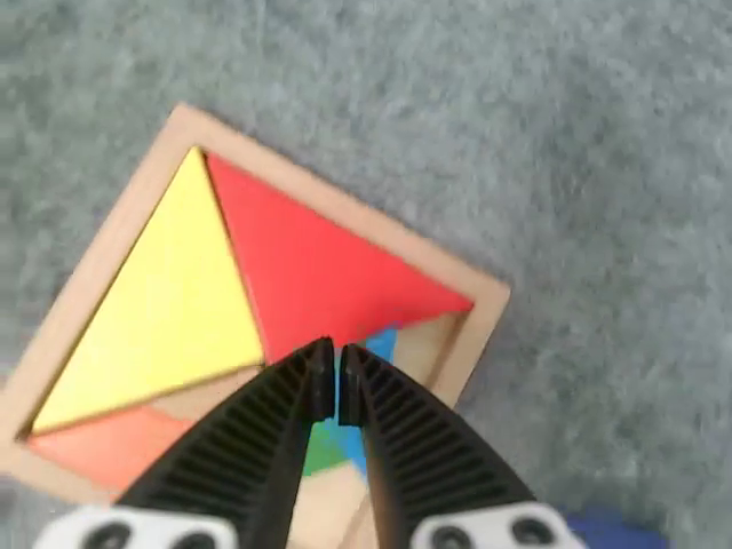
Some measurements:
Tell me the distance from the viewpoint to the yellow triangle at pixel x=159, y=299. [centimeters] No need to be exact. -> Around 16 cm.
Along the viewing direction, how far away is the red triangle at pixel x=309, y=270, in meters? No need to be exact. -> It's about 0.16 m away.
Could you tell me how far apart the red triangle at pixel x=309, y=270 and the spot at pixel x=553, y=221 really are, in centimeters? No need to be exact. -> Roughly 9 cm.
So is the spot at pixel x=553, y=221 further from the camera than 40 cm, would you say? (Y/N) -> N
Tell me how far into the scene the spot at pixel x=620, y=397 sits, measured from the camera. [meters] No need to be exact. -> It's roughly 0.19 m from the lens.
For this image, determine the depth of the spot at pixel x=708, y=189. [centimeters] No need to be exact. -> 19 cm from the camera.
